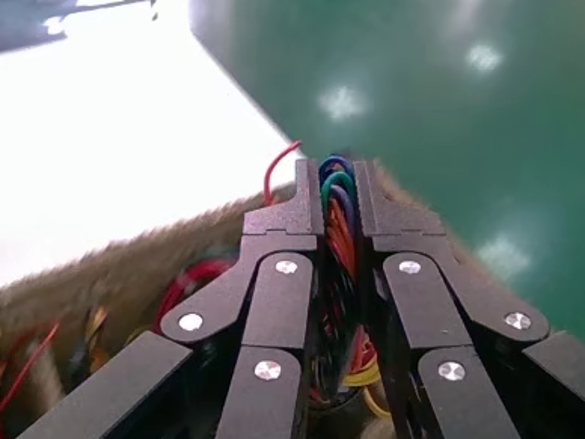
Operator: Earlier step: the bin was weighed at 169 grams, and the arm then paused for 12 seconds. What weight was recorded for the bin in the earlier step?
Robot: 169 grams
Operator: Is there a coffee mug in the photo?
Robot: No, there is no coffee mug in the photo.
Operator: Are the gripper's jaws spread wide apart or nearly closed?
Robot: The gripper's jaws are nearly closed.
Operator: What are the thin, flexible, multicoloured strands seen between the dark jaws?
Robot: They are wires.
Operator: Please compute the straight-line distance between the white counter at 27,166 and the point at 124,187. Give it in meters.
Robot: 0.14 m.
